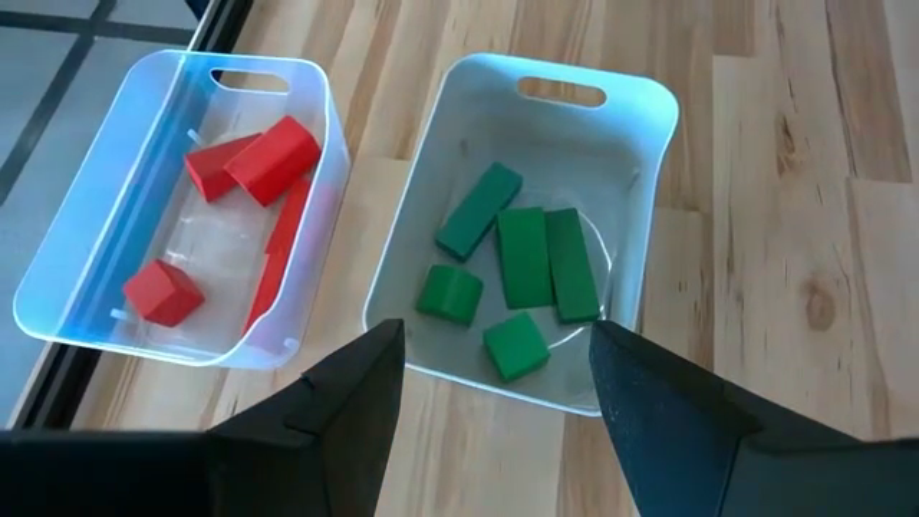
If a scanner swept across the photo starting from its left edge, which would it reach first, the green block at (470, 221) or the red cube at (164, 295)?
the red cube
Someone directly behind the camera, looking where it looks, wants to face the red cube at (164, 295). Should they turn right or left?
left
